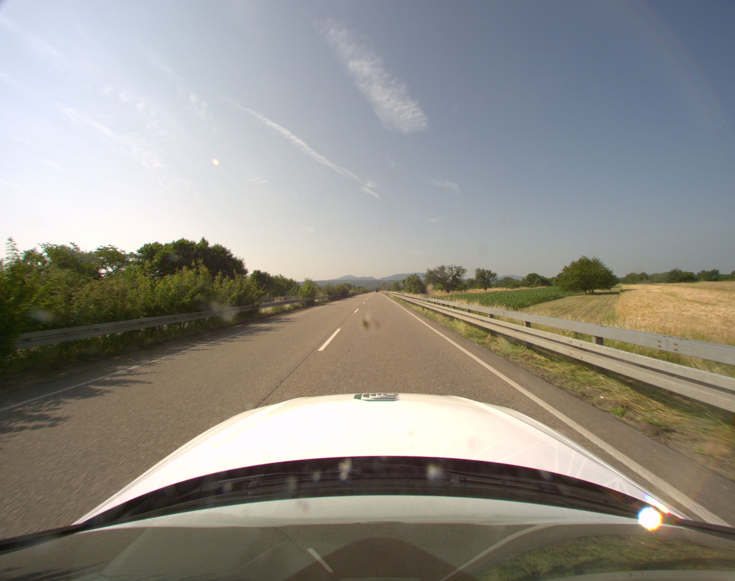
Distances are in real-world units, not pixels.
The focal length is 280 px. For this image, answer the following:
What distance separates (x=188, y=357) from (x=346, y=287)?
5548 cm

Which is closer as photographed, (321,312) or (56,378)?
(56,378)

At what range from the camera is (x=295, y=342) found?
824cm

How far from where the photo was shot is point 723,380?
8.18 ft

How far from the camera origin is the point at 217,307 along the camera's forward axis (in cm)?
1220

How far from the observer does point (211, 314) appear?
11.6 meters

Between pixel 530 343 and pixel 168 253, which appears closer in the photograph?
pixel 530 343

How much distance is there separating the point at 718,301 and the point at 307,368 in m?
38.3

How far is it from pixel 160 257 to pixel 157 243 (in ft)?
24.6

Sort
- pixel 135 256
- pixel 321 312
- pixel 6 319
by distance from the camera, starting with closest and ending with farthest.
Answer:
pixel 6 319, pixel 321 312, pixel 135 256

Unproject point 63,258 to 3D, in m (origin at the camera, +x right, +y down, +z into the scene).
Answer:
(-30.57, -2.99, 27.24)

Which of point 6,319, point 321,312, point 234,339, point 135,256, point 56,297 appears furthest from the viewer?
point 135,256

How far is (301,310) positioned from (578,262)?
70.2 meters

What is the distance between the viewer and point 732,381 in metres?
2.42

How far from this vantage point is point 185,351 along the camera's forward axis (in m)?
7.29

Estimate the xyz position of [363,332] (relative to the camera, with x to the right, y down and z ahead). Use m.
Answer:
(-0.33, 1.56, 10.01)

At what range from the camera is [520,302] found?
35.4m

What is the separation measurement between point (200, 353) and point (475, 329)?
8245 millimetres

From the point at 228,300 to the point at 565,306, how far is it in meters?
35.2

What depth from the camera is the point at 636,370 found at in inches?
131

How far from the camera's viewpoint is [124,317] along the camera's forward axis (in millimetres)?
7602

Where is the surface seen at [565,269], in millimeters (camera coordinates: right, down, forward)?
(47459, -4645, 67614)

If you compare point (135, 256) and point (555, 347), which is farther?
point (135, 256)
